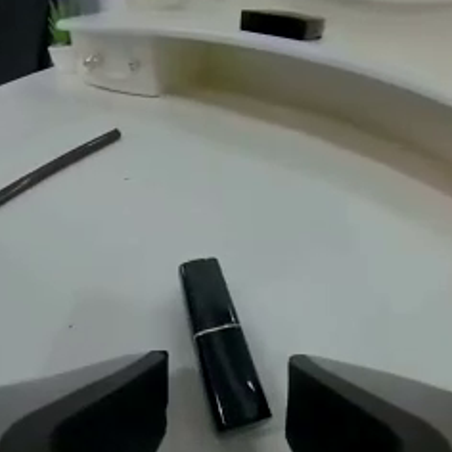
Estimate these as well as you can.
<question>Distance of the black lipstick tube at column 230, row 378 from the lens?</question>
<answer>Approximately 10.0cm</answer>
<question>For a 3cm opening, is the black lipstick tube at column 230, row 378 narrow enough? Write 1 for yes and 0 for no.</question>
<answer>1</answer>
